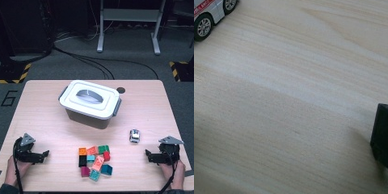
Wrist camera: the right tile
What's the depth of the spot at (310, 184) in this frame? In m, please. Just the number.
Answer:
0.09
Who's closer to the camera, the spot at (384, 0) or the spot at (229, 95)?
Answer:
spot at (229, 95)
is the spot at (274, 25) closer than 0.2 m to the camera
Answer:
Yep
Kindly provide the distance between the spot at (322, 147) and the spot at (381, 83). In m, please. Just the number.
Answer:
0.05
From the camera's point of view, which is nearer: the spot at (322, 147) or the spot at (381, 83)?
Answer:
spot at (322, 147)
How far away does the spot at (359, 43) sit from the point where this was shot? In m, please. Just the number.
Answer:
0.14
